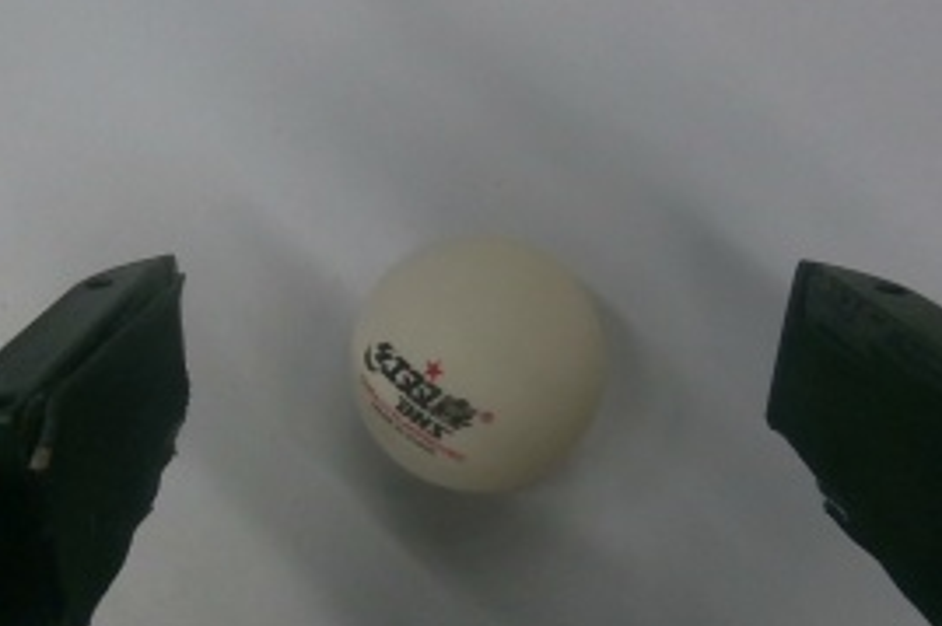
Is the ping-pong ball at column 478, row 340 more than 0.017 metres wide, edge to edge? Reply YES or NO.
YES.
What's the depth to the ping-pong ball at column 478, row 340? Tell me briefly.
The distance between the lens and the ping-pong ball at column 478, row 340 is 10.6 centimetres.
